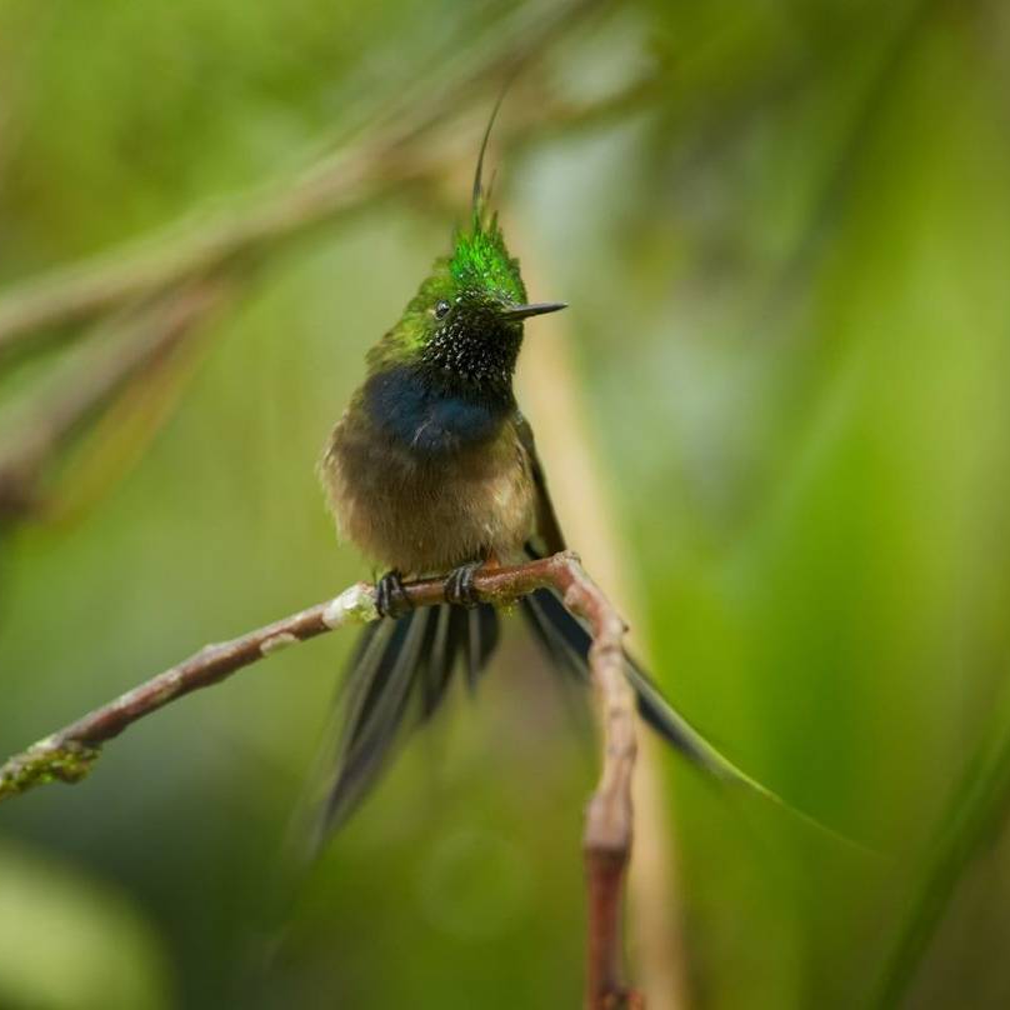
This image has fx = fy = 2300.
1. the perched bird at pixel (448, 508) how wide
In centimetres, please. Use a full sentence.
The real-world width of the perched bird at pixel (448, 508) is close to 2.9 centimetres.
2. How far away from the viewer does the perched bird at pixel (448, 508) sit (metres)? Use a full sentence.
The distance between the lens and the perched bird at pixel (448, 508) is 0.309 metres.
